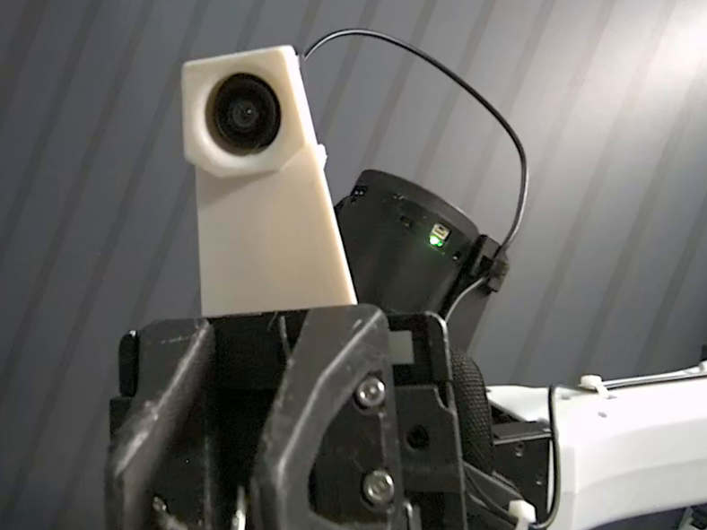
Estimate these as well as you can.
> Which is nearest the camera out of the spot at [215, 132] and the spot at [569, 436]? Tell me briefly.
Going with the spot at [215, 132].
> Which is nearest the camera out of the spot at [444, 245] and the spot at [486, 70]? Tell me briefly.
Going with the spot at [444, 245].
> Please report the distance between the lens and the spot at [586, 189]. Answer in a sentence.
I'd say 698 millimetres.
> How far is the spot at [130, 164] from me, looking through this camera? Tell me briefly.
Roughly 630 millimetres from the viewpoint.
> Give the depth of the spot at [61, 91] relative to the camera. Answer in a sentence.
That's 616 millimetres.
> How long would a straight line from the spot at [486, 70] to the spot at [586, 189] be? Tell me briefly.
Just about 157 millimetres.
